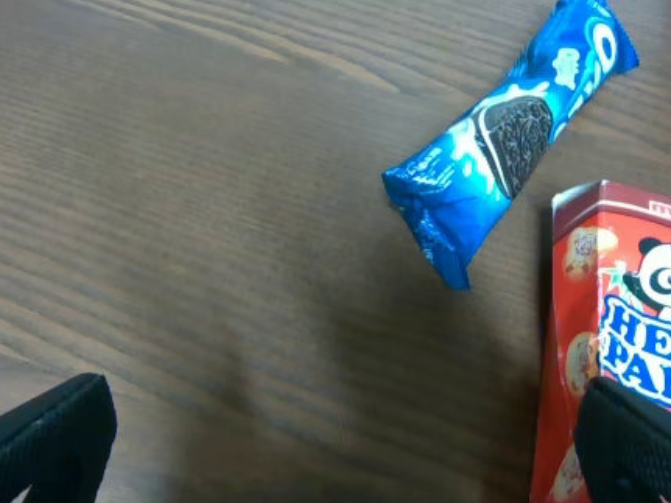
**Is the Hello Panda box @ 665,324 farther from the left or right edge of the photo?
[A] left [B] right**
[A] left

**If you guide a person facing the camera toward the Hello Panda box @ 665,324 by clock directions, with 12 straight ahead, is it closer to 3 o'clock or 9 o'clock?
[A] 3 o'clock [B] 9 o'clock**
[B] 9 o'clock

